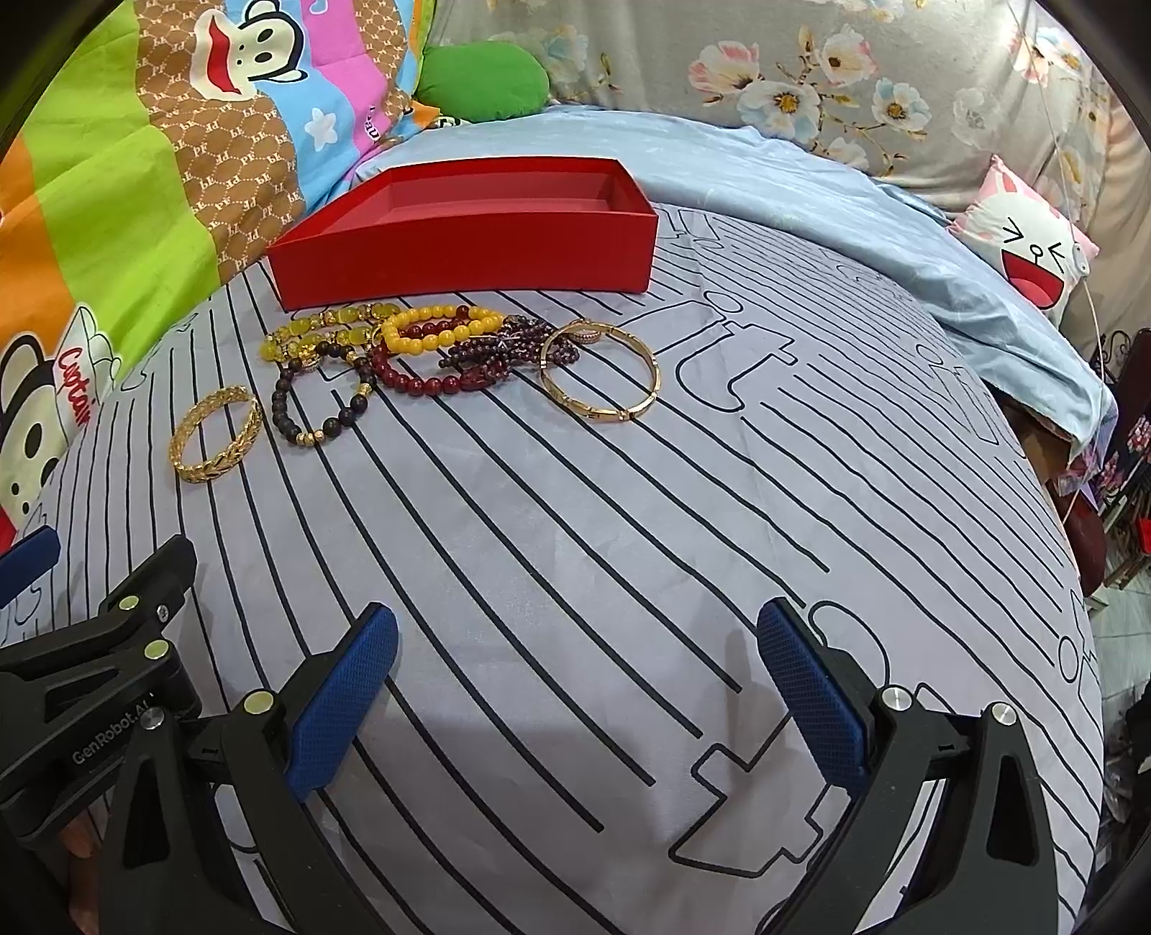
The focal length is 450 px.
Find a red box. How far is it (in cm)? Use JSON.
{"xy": [509, 222], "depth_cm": 20.4}
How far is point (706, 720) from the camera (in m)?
0.107
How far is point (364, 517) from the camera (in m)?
0.143
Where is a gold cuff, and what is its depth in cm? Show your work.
Pixel: (577, 326)
Edge pixels: (540, 348), (657, 393)
Span in pixels = √((657 - 540)² + (393 - 348)²) = 125 px
Real span ≈ 5.7 cm
Distance from the camera = focal length × real span / span in pixels = 450 × 5.7 / 125 = 20.5 cm
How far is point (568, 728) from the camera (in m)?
0.105
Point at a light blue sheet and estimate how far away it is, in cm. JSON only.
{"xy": [685, 163], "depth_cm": 46.2}
